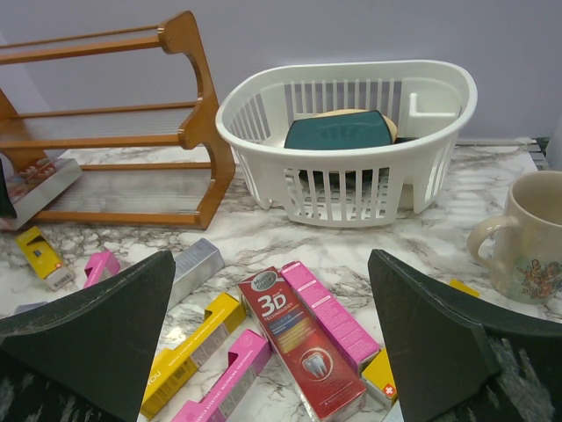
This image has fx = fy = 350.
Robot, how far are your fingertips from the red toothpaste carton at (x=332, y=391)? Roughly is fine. about 244mm
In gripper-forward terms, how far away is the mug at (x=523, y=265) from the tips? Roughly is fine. about 114mm
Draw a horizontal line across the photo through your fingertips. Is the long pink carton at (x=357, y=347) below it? yes
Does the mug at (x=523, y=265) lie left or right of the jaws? right
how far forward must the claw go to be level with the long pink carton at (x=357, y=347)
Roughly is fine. about 45mm
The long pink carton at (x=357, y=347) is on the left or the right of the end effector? right
